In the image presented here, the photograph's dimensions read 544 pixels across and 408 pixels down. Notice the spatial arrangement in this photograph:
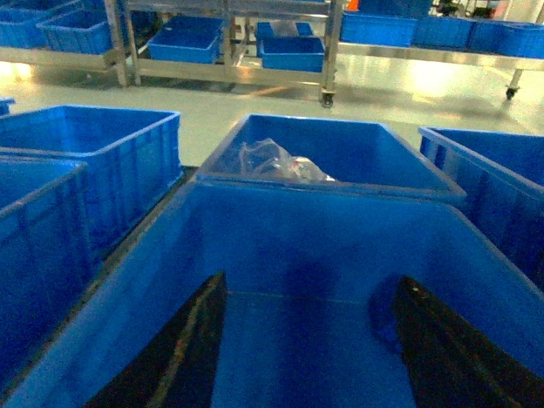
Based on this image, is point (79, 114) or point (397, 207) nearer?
point (397, 207)

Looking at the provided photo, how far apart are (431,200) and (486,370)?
0.39 m

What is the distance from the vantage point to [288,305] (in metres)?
0.46

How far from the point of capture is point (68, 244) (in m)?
0.44

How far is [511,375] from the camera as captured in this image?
0.06 meters

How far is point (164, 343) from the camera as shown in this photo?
7.1 cm

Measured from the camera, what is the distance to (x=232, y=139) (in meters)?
0.64

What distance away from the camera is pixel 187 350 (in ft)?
0.23

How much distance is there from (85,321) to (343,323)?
309mm

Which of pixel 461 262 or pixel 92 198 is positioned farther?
pixel 92 198

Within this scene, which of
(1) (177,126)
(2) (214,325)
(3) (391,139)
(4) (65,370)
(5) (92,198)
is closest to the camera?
(2) (214,325)

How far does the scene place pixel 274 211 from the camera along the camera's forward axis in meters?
0.44

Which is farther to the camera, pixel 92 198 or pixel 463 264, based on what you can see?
pixel 92 198

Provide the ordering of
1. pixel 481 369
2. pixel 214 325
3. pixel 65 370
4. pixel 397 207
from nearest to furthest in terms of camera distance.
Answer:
pixel 481 369 < pixel 214 325 < pixel 65 370 < pixel 397 207

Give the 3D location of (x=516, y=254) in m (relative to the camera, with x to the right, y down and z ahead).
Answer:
(0.342, 0.070, 0.483)

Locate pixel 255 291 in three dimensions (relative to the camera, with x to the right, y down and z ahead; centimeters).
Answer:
(-2.2, 11.9, 47.5)

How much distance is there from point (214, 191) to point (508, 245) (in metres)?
0.42

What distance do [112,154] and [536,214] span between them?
60.8 cm

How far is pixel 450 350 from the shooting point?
2.84 inches

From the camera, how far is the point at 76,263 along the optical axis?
457 mm

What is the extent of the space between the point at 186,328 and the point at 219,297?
0.073 feet

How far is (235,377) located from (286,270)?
0.478 ft

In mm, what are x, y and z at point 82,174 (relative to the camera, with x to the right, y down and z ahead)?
(-248, -38, 467)
